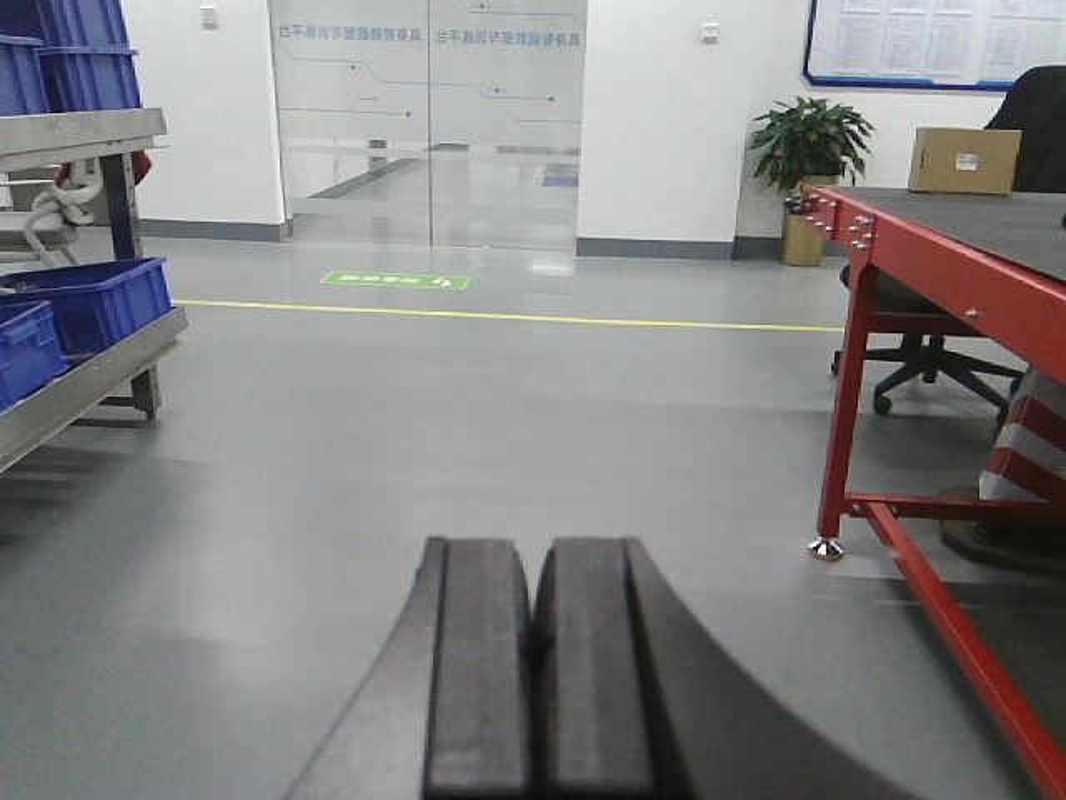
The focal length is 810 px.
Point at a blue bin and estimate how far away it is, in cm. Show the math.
Position in the image: (30, 359)
Opposite edges: (33, 304), (33, 392)
Size in the image = 392 − 304 = 88 px
Physical size ≈ 19.1 cm
Depth = focal length × physical size / size in the image = 810 × 19.1 / 88 = 175.8 cm
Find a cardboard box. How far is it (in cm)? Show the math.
Position in the image: (956, 159)
Opposite edges: (914, 159), (1015, 162)
Size in the image = √((1015 − 914)² + (162 − 159)²) = 101 px
Physical size ≈ 25.3 cm
Depth = focal length × physical size / size in the image = 810 × 25.3 / 101 = 202.9 cm
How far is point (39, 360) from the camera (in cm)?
178.0
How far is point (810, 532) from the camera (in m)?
1.98
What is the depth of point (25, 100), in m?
1.65
